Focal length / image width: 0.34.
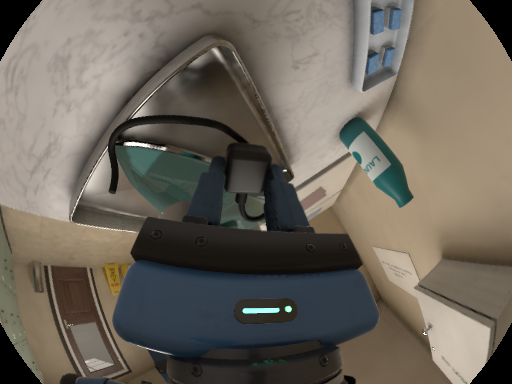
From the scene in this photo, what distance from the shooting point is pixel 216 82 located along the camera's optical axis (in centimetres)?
12.8

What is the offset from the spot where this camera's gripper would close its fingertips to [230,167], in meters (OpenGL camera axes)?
(-0.009, 0.002, 0.025)

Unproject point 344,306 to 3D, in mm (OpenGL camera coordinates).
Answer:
(30, -39, -45)

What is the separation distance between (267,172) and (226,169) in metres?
0.032

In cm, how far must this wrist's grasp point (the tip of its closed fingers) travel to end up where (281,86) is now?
11.0

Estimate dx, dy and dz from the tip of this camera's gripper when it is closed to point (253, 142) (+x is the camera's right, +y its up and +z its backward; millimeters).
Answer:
(6, 51, -76)

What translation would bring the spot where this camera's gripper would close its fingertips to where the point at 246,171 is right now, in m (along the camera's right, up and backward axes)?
(0.002, -0.001, 0.021)

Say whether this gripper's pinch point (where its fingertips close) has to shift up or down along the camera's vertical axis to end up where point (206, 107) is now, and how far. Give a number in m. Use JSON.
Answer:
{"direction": "up", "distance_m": 0.064}

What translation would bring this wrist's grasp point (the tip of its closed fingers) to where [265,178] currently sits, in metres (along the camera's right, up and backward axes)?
(0.017, -0.005, 0.012)

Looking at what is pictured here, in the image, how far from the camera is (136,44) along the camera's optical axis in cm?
6.7

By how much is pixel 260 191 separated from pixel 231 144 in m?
0.046

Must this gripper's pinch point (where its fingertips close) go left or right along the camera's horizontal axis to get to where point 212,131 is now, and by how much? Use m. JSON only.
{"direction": "left", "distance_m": 0.038}

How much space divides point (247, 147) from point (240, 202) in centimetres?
5.2

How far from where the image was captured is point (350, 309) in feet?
0.144

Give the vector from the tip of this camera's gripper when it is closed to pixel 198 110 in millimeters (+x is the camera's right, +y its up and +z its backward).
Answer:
(-45, 61, 8)

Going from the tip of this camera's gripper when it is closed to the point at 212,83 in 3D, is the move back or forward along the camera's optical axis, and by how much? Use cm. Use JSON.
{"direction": "back", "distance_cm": 2.6}

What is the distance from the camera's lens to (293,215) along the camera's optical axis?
96 millimetres

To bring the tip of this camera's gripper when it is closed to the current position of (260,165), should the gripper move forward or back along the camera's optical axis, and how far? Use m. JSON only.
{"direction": "back", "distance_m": 0.022}

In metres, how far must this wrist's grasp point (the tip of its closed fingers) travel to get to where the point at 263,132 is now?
0.094

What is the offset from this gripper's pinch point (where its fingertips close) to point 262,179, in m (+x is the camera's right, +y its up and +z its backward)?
(0.015, -0.006, 0.013)
